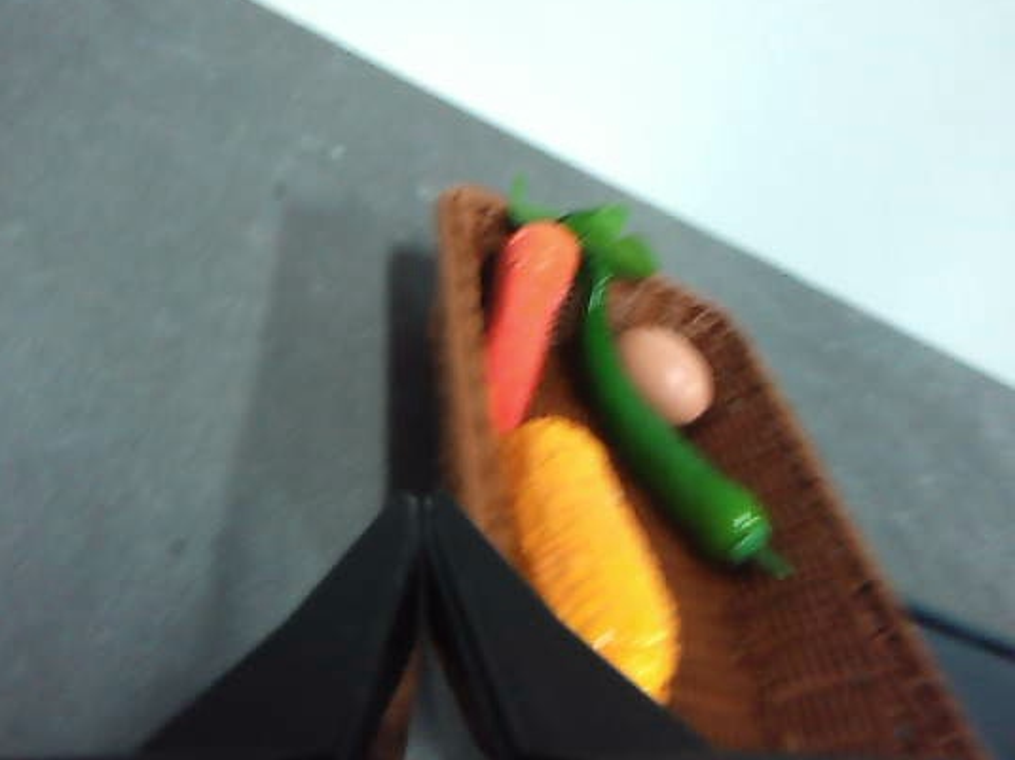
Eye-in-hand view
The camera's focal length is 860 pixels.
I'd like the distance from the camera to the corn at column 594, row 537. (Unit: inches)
10.4

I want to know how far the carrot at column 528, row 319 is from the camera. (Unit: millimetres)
386

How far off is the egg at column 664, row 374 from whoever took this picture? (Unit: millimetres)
439

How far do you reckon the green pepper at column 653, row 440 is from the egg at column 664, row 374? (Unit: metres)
0.049

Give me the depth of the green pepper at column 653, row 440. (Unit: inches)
15.9

